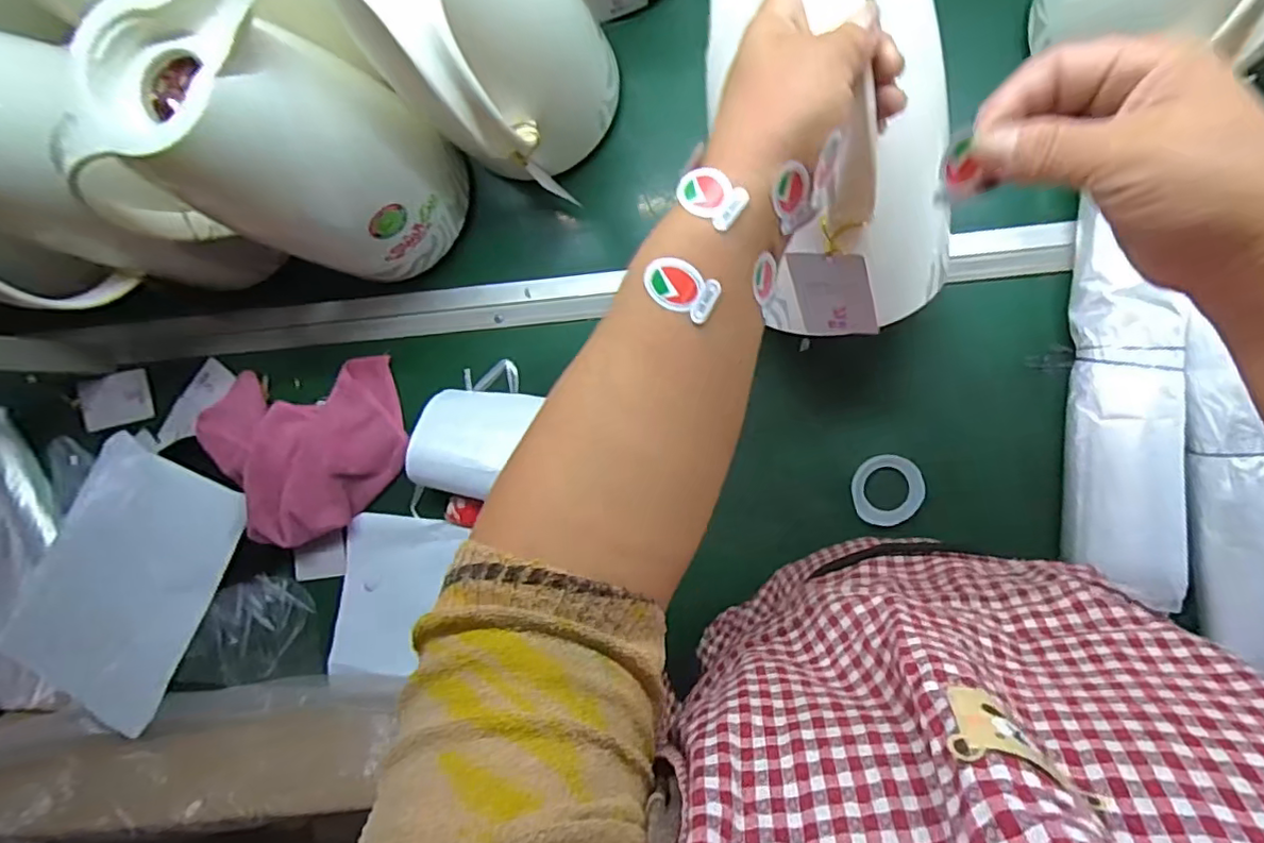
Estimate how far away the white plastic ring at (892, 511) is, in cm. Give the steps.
Edge pixels: (850, 491), (927, 491)
Real size ≈ 6.4 cm
Apparent size = 927 - 850 = 77 px
Focal length ≈ 620 px
Depth = focal length · real size / apparent size = 620 · 6.4 / 77 = 51.5 cm
